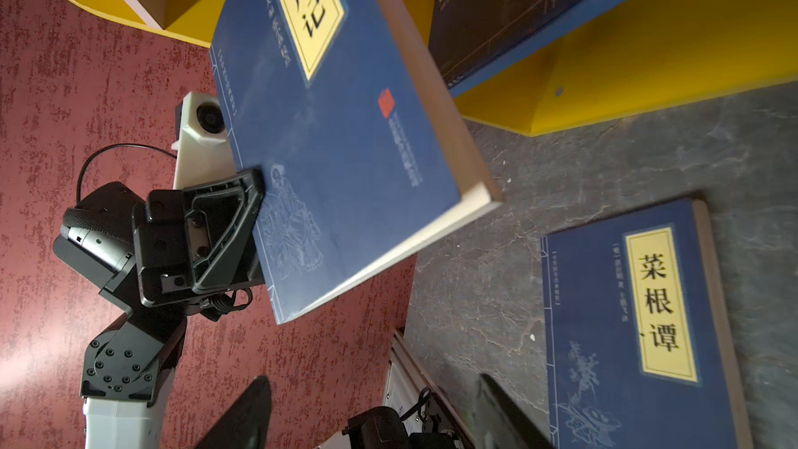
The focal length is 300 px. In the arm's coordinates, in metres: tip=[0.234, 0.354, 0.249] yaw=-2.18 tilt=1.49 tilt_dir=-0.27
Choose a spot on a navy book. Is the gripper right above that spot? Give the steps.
Navy book: at (648, 414)
Going straight down, the gripper lands: right of the image
Gap right in the image ≈ -0.075 m
Gap up in the image ≈ 0.021 m
Image right, in the arm's axes = (cos(yaw), sin(yaw)) = (cos(-2.18), sin(-2.18)) = (-0.572, -0.820)
Image up, in the arm's axes = (-sin(yaw), cos(yaw)) = (0.820, -0.572)
Move = gap right * image right + gap up * image up = -0.075 * (-0.572, -0.820) + 0.021 * (0.820, -0.572) = (0.060, 0.049) m
New position = tip + move = (0.234, 0.354) + (0.060, 0.049) = (0.294, 0.403) m
Length of the move = sqrt(0.060^2 + 0.049^2) = 0.077 m
Lined up (within 0.02 m)? 0.077 >= 0.02, so no
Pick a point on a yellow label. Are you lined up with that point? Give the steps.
Yellow label: at (666, 353)
Going straight down, the gripper lands: right of the image
Gap right in the image ≈ -0.043 m
Gap up in the image ≈ 0.047 m
Image right, in the arm's axes = (cos(yaw), sin(yaw)) = (cos(-2.18), sin(-2.18)) = (-0.572, -0.820)
Image up, in the arm's axes = (-sin(yaw), cos(yaw)) = (0.820, -0.572)
Move = gap right * image right + gap up * image up = -0.043 * (-0.572, -0.820) + 0.047 * (0.820, -0.572) = (0.063, 0.008) m
New position = tip + move = (0.234, 0.354) + (0.063, 0.008) = (0.297, 0.362) m
Length of the move = sqrt(0.063^2 + 0.008^2) = 0.064 m
Lined up (within 0.02 m)? 0.064 >= 0.02, so no
